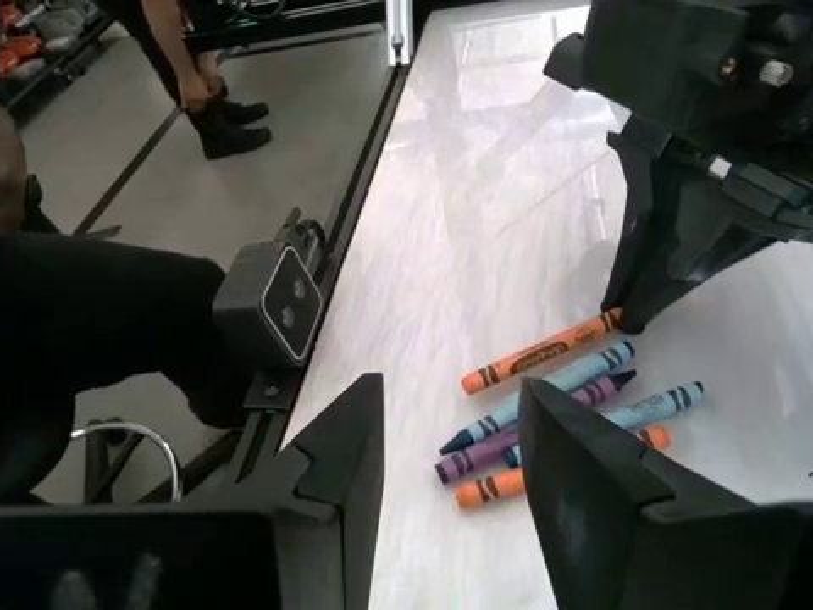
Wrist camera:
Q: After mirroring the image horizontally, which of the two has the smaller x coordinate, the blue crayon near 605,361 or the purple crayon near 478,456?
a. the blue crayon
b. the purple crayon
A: a.
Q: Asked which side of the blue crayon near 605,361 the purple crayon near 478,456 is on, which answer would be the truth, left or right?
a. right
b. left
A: b.
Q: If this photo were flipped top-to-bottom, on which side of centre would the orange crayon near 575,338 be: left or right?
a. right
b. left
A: a.
